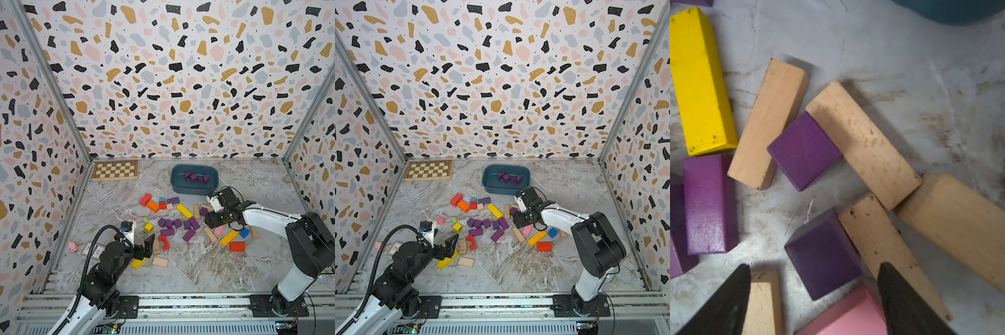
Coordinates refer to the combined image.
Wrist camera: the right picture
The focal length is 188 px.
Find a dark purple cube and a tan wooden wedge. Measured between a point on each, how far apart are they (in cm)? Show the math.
Dark purple cube: at (822, 255), depth ≈ 9.8 cm
Tan wooden wedge: at (876, 240), depth ≈ 10.6 cm
Difference in the image plane ≈ 3.1 cm
Depth difference = 10.6 - 9.8 = 0.8 cm
Total distance = √(difference in the image plane² + depth difference²) = √(3.1² + 0.8²) = 3.2 cm
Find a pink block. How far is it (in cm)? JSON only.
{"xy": [843, 313], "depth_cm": 11.0}
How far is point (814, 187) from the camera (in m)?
0.127
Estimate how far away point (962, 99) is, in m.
0.115
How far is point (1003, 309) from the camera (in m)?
0.108
